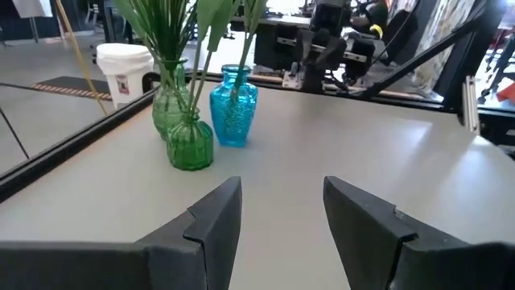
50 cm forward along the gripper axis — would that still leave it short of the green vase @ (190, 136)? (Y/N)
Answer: N
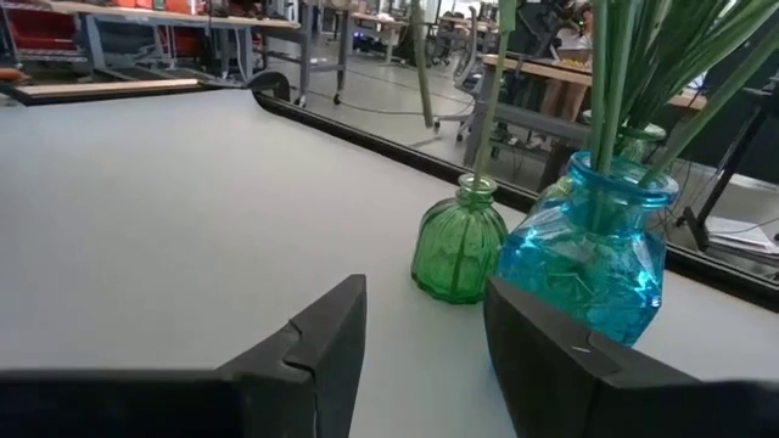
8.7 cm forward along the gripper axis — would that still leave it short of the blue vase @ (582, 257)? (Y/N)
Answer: N
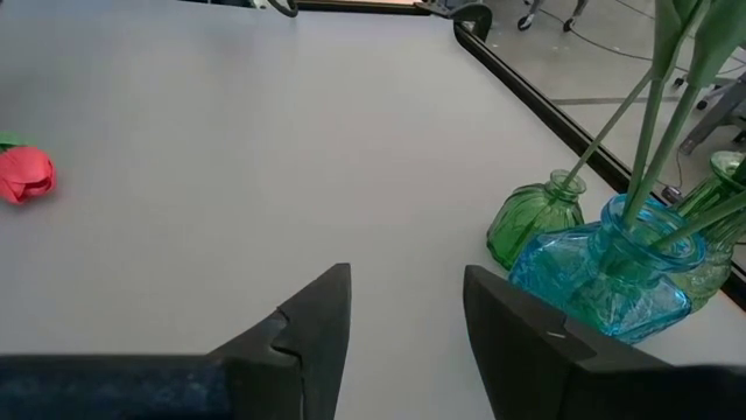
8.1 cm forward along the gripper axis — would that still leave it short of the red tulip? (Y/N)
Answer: Y
